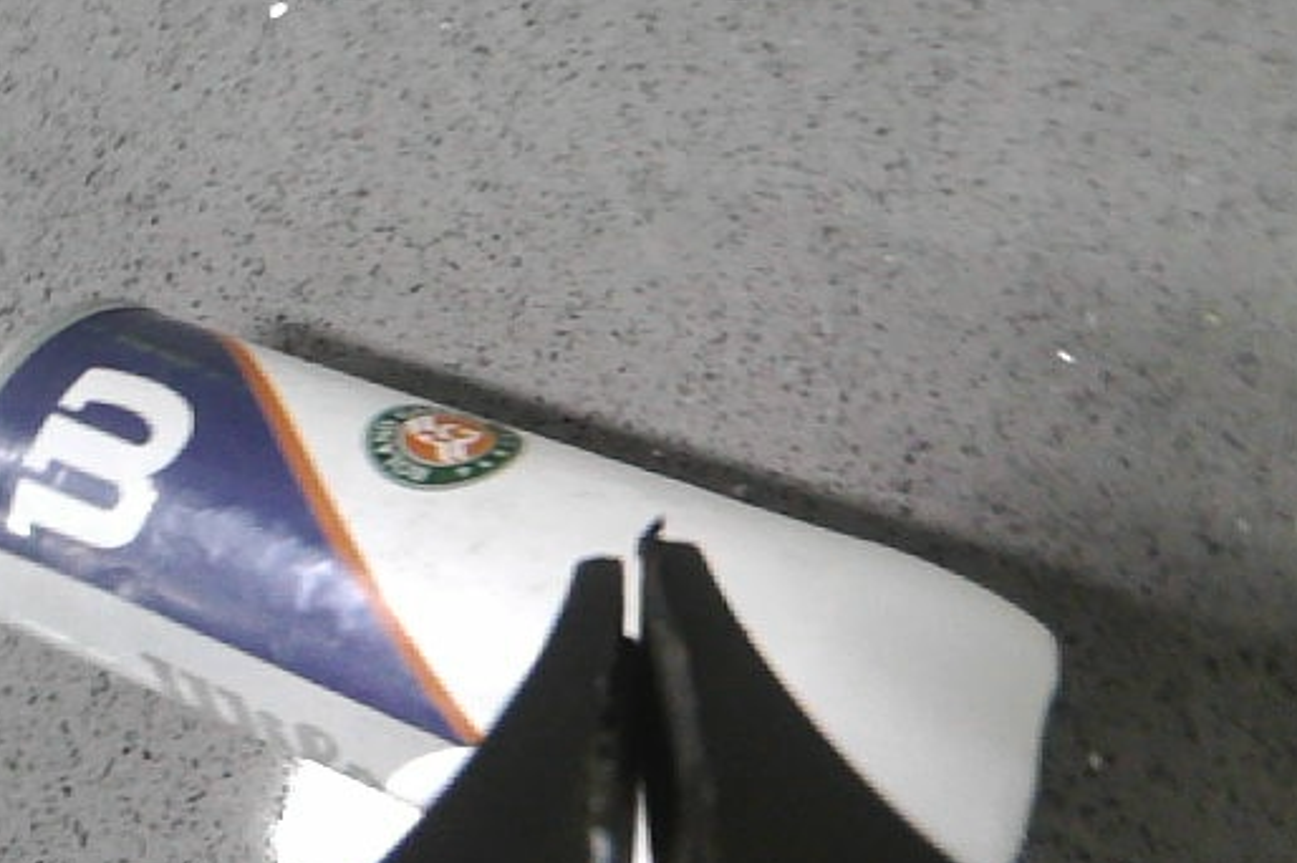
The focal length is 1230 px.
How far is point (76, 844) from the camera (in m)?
0.275
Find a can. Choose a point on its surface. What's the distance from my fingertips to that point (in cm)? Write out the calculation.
Where the fingertips would meet: at (643, 642), depth: about 11.7 cm
Can: at (326, 558), depth: about 20.8 cm
Forward = object depth - fingertip depth = 20.8 - 11.7 = 9.1 cm
Right of the fingertips: about -5.3 cm
Down from the fingertips: about 1.1 cm
Distance = sqrt(forward^2 + right^2 + down^2) = sqrt(9.1^2 + (-5.3)^2 + 1.1^2) = 10.6 cm
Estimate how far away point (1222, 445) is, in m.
0.249
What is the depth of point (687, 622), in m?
0.098
